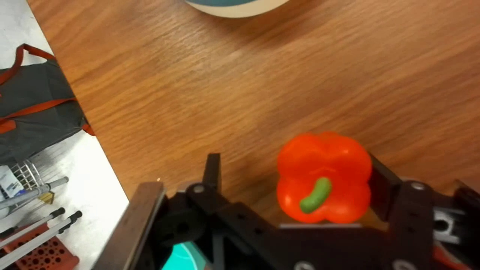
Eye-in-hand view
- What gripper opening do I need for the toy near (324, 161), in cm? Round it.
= 4
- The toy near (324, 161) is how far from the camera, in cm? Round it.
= 13
